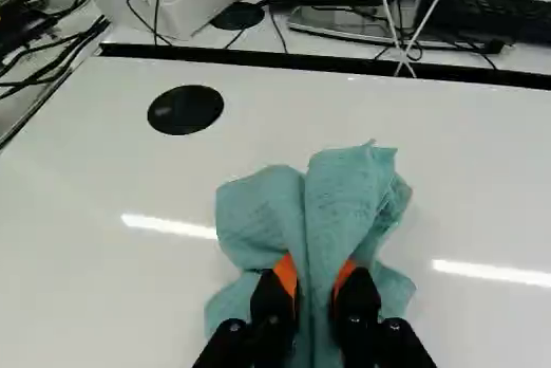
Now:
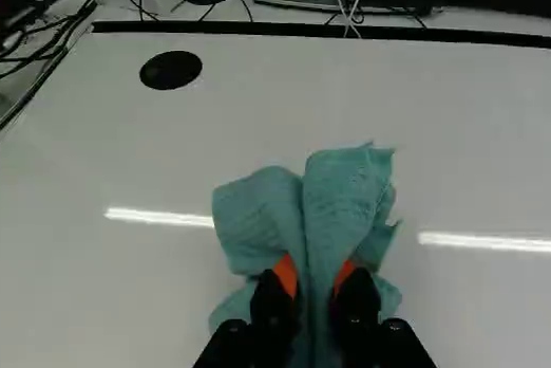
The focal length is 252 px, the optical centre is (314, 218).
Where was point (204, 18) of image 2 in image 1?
[230, 46]
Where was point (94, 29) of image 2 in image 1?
[102, 51]
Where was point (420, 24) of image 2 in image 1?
[488, 64]
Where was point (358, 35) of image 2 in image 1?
[412, 73]
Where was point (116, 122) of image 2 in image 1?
[110, 177]
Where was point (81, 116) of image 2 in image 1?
[68, 167]
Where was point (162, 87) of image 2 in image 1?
[175, 130]
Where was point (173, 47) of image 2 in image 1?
[190, 80]
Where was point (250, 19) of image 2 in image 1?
[285, 50]
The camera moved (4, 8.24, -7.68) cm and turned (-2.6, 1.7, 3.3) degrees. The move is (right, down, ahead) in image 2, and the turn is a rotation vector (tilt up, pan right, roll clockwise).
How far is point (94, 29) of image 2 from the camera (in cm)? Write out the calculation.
In image 1: (102, 51)
Lens distortion: too large to triangulate
Depth by eye ≈ 40.8 cm
